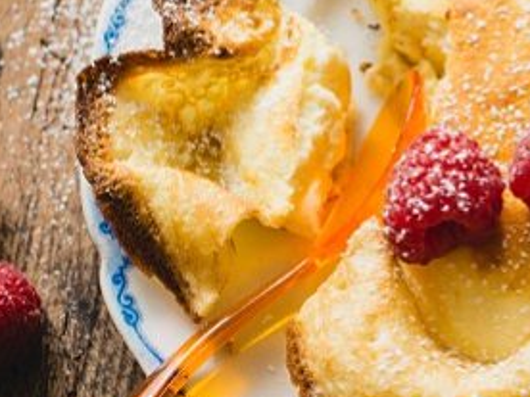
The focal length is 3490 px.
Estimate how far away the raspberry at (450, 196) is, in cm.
65.8
